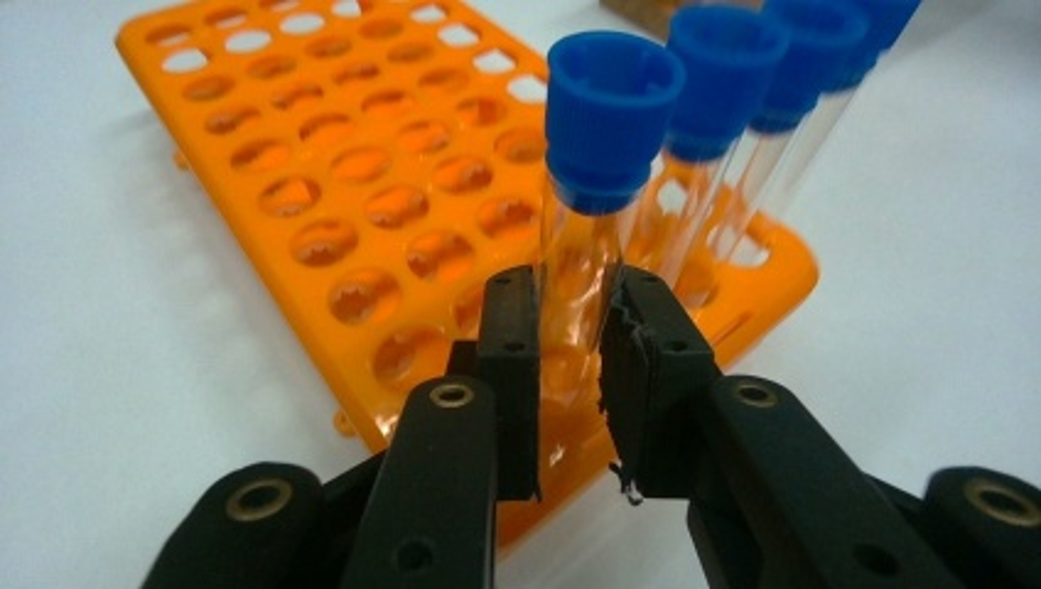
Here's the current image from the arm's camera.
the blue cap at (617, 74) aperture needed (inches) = 0.5
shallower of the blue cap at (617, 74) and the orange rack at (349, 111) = blue cap
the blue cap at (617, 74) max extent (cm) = 2.0
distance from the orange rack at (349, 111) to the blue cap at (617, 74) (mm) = 139
